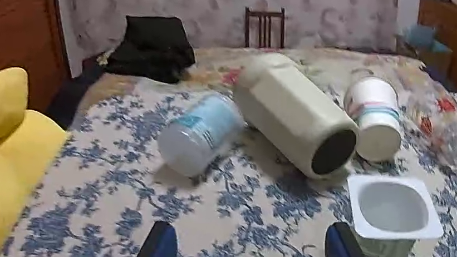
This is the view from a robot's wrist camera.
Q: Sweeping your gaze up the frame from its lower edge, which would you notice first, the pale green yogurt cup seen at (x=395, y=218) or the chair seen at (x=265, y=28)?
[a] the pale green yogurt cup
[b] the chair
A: [a]
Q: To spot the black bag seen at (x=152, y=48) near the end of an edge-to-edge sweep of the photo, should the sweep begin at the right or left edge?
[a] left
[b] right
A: [b]
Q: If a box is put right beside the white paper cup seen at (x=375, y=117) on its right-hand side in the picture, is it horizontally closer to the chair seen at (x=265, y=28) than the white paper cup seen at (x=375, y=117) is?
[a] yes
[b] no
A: [b]
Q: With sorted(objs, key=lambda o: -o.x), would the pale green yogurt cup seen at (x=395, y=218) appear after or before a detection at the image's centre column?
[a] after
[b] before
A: [b]
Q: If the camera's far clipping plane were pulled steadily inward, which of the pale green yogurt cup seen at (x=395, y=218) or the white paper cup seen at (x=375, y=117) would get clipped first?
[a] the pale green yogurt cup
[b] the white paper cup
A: [b]
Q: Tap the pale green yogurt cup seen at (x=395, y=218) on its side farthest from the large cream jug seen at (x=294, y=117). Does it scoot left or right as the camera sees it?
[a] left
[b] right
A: [a]
